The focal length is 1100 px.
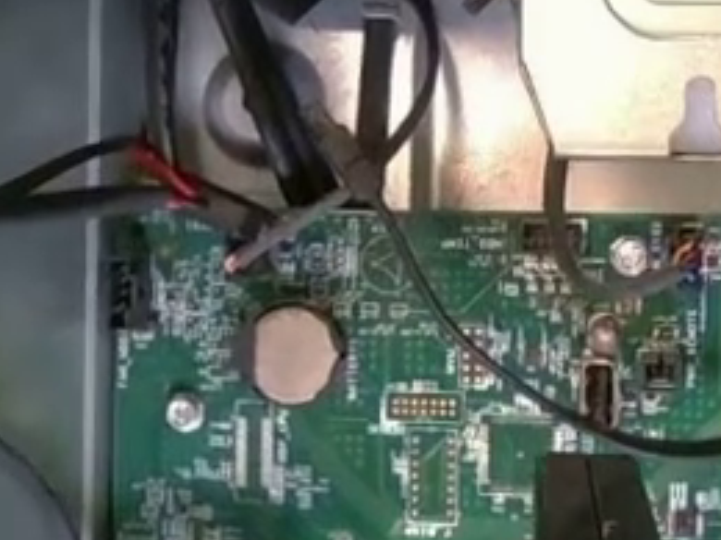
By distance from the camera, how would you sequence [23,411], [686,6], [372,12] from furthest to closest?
1. [372,12]
2. [23,411]
3. [686,6]

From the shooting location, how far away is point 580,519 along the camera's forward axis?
134mm

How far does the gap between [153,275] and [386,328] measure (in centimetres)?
5.3

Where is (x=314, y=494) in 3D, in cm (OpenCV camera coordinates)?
(-0.9, 4.8, 23.9)

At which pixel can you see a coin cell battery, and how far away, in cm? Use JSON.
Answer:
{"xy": [295, 353], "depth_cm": 23.3}

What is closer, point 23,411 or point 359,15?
point 23,411

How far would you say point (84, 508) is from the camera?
242mm

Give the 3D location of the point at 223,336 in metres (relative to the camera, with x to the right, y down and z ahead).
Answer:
(-0.029, 0.014, 0.242)

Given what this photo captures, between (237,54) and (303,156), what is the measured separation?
2.7 cm

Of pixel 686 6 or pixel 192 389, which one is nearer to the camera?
pixel 686 6

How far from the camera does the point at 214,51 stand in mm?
258

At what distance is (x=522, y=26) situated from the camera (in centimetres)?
14.3

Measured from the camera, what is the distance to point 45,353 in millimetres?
224

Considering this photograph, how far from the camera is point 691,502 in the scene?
22.2 centimetres

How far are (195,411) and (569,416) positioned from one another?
83 millimetres

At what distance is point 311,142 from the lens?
9.68 inches

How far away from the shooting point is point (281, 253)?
23.8 centimetres
